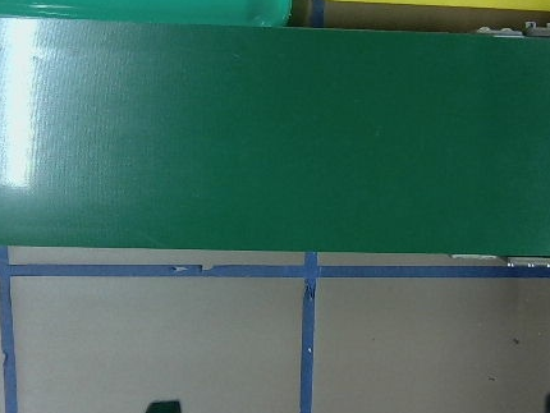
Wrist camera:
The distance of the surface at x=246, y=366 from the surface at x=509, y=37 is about thirteen inches.
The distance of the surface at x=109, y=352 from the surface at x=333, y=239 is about nine inches.
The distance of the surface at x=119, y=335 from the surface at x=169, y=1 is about ten inches.
